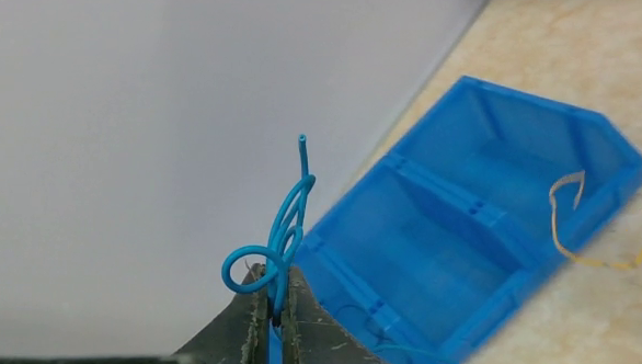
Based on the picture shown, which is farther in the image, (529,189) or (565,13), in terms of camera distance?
(565,13)

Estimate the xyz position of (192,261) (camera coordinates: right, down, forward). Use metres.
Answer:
(-0.205, 0.126, 0.731)

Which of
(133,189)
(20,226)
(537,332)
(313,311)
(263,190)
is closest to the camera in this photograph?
(313,311)

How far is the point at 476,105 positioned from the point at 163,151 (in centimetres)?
44.0

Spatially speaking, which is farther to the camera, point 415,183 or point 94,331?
point 94,331

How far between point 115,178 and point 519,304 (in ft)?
1.728

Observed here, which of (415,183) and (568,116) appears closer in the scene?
(568,116)

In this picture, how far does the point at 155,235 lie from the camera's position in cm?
68.3

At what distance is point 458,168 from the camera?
0.716 metres

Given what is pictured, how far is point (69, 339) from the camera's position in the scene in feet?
2.097

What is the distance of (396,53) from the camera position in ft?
2.875

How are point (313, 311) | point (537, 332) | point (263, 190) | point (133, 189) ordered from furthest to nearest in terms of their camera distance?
point (263, 190) → point (133, 189) → point (537, 332) → point (313, 311)

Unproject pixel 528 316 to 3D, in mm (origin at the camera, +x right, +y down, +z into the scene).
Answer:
(228, 149, 535)

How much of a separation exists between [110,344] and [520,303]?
57.1 centimetres

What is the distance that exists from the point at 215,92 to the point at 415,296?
1.309 feet

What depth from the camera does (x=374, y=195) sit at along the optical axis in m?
0.663

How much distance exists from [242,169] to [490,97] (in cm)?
36.8

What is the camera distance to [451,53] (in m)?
0.906

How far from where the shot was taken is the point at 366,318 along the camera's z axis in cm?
63.0

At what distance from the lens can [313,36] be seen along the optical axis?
0.766m

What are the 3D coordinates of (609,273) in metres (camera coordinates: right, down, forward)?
(0.303, 0.097, 0.521)

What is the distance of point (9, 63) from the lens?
52.6 centimetres
